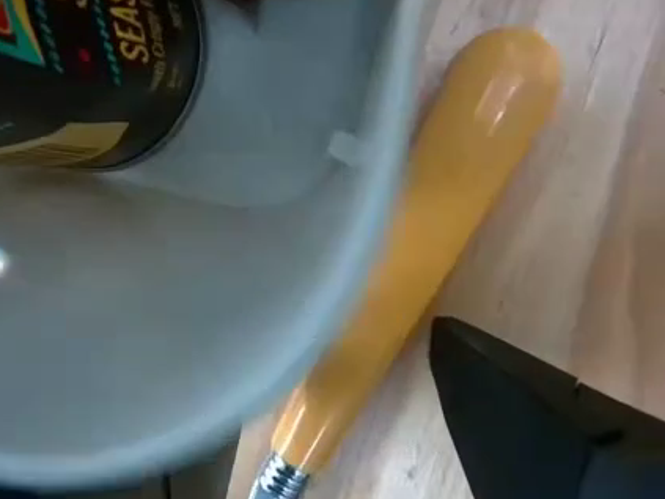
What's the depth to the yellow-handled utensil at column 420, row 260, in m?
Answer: 0.099
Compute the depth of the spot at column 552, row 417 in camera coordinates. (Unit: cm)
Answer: 6.7
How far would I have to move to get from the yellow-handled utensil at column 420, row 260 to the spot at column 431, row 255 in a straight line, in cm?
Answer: 0.2
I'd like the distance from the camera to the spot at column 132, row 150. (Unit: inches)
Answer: 3.8
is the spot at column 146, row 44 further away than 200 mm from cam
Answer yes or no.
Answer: No.
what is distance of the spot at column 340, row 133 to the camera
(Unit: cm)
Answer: 9.9
